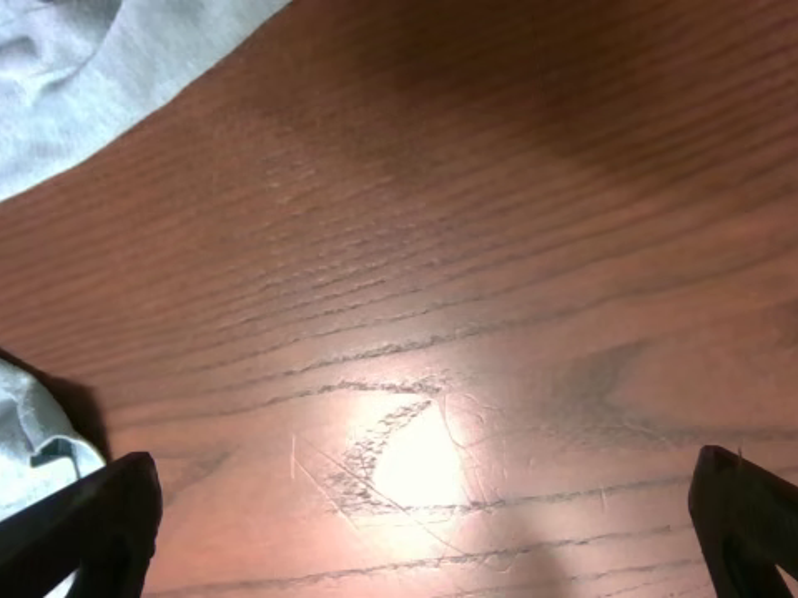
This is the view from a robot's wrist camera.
the thin fabric @ 32,75 distance from fingertips	7.7in
